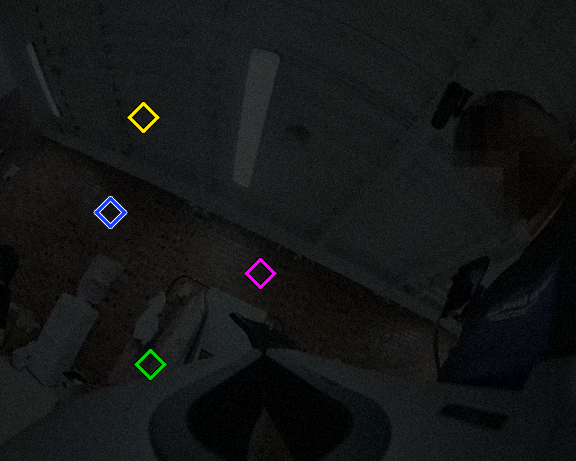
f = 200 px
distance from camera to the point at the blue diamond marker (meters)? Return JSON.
{"answer_m": 1.91}
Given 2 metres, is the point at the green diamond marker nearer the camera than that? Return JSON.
{"answer": true}
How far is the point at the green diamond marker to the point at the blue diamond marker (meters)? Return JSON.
{"answer_m": 1.91}
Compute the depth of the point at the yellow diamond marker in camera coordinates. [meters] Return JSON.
{"answer_m": 2.03}
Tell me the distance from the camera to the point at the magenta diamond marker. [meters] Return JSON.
{"answer_m": 2.22}
